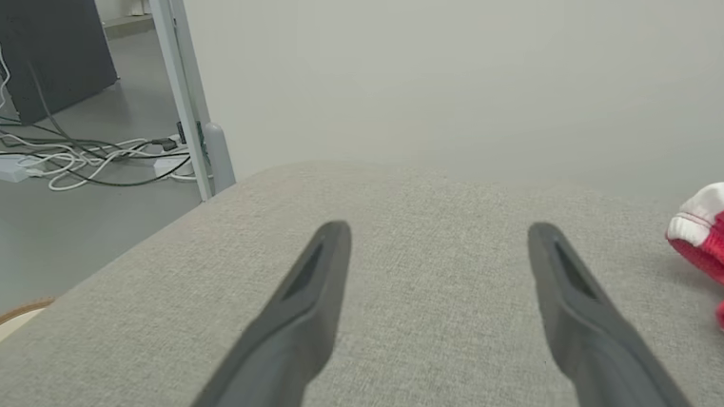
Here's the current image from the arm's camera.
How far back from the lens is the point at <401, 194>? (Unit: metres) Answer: 0.398
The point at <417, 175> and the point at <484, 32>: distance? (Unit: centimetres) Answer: 32.1
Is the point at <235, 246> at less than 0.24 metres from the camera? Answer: No
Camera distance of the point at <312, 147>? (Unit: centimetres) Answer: 89.2
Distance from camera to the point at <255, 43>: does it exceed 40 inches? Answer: No
